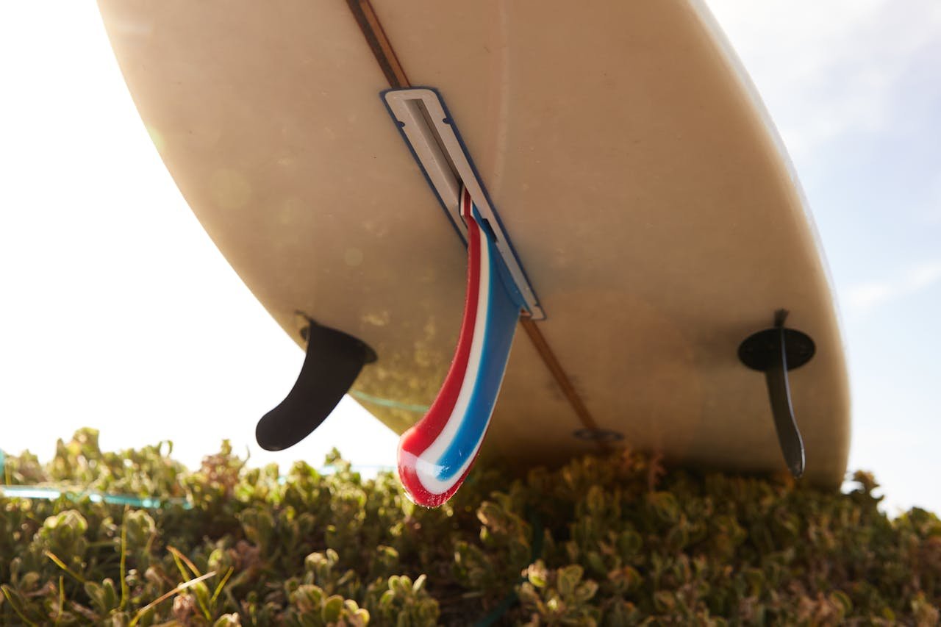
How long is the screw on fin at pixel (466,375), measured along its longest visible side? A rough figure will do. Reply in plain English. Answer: Lengthwise, the screw on fin at pixel (466,375) comes in at around 9 inches.
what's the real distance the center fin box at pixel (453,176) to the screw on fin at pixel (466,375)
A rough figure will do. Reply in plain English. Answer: Going straight from the center fin box at pixel (453,176) to the screw on fin at pixel (466,375) covers 6 inches.
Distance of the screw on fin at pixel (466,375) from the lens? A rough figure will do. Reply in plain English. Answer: The z-distance from the camera to the screw on fin at pixel (466,375) is 27 inches.
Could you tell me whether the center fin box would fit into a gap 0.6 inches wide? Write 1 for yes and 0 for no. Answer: 0
